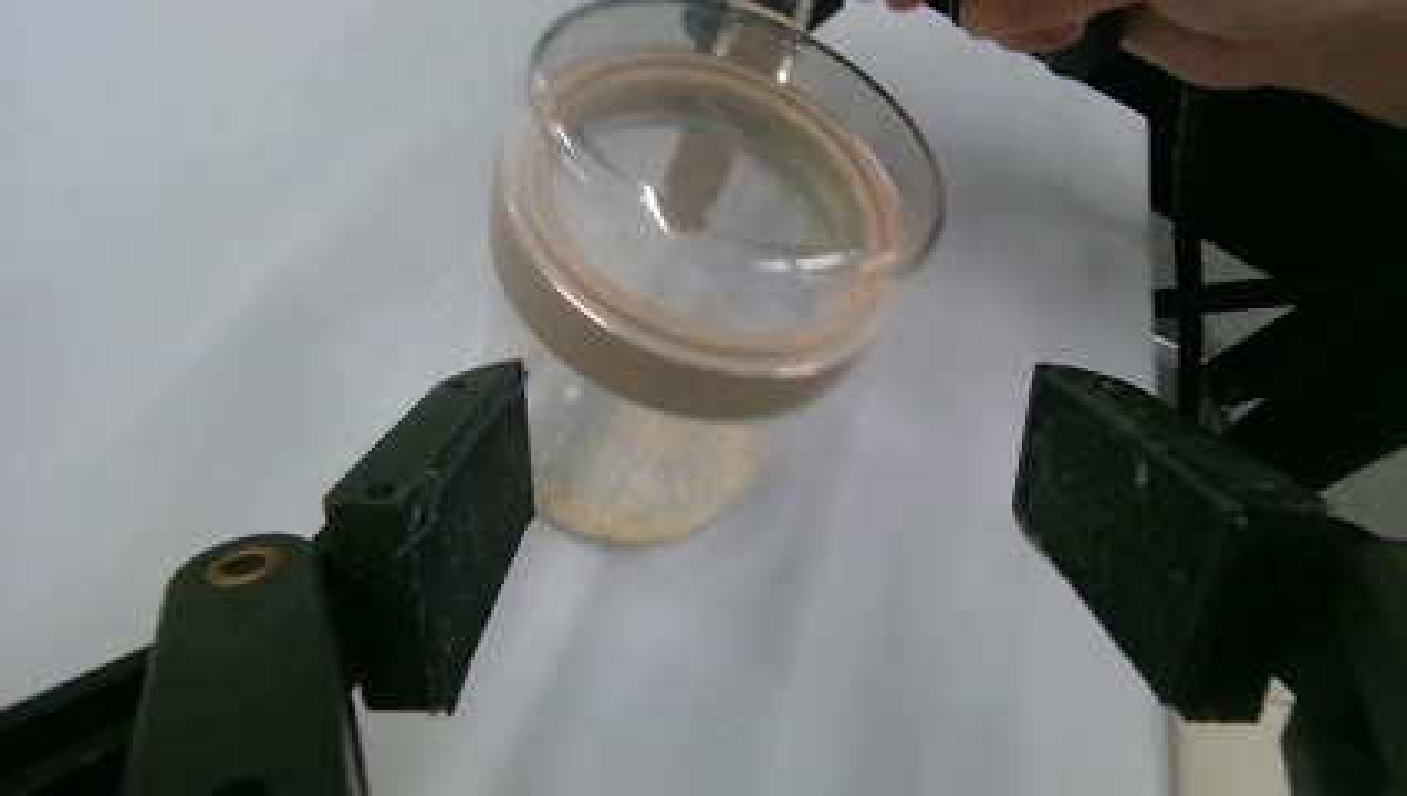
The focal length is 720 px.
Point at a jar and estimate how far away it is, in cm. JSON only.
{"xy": [721, 197], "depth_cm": 15.9}
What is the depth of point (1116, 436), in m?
0.08
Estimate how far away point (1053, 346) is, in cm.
27.6
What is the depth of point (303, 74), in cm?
23.8
